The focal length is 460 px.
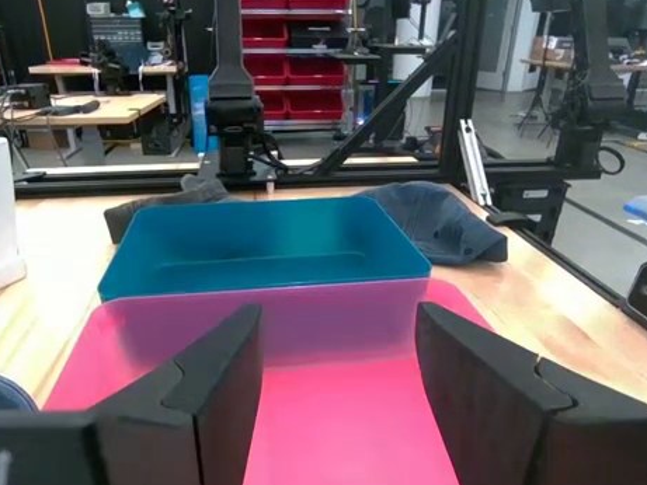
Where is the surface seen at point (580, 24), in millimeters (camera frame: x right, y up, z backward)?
(432, 368, -786)

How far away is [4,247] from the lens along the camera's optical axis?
45.2 cm

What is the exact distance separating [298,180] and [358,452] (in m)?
0.54

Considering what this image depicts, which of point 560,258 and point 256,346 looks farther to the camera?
point 560,258

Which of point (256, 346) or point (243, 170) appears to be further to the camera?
point (243, 170)

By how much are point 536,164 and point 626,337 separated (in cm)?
51.7

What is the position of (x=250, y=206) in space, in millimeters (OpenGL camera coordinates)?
(-82, 40, -502)

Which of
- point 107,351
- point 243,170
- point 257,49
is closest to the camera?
point 107,351

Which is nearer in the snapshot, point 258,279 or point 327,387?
point 327,387

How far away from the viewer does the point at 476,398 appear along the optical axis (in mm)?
78

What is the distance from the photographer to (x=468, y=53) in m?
0.72

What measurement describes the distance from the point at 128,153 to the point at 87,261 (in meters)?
2.34

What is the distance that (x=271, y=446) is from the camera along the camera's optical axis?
287mm

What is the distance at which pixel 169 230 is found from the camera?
0.49m

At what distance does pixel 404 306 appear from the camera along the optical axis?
0.36 metres

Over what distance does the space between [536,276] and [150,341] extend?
1.326 ft

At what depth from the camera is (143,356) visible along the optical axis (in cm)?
33.2

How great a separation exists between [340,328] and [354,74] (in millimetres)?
4912

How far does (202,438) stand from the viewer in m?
0.06

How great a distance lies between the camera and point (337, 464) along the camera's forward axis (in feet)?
0.91

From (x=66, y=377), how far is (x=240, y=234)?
0.29m

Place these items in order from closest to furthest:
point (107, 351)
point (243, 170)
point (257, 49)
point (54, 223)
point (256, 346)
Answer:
point (256, 346), point (107, 351), point (54, 223), point (243, 170), point (257, 49)

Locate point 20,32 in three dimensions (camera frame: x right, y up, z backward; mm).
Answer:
(-2947, 2039, -4251)
